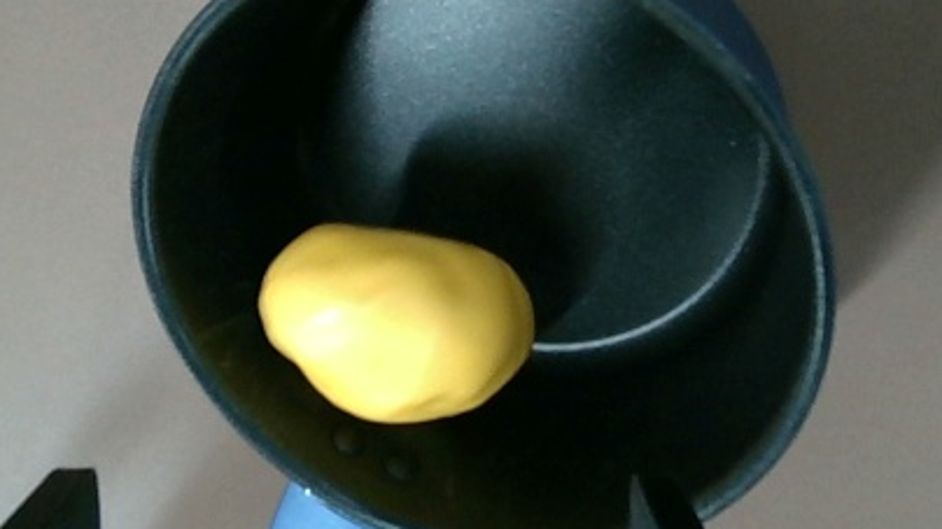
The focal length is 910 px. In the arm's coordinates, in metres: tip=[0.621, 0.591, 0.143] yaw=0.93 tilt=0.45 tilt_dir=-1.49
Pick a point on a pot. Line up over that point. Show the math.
Pot: at (579, 127)
Going straight down, the gripper lands at: (540, 192)
Offset right in the image ~ 0.010 m
Offset up in the image ~ 0.023 m
Image right, in the arm's axes = (cos(yaw), sin(yaw)) = (cos(0.93), sin(0.93)) = (0.598, 0.802)
Image up, in the arm's axes = (-sin(yaw), cos(yaw)) = (-0.802, 0.598)
Move = offset right * image right + offset up * image up = 0.010 * (0.598, 0.802) + 0.023 * (-0.802, 0.598) = (-0.012, 0.022) m
Target = tip + move = (0.621, 0.591) + (-0.012, 0.022) = (0.609, 0.613) m
Length of the move = sqrt((-0.012)**2 + 0.022**2) = 0.025 m
Already lined up (within 0.02 m)? 0.025 >= 0.02, so no
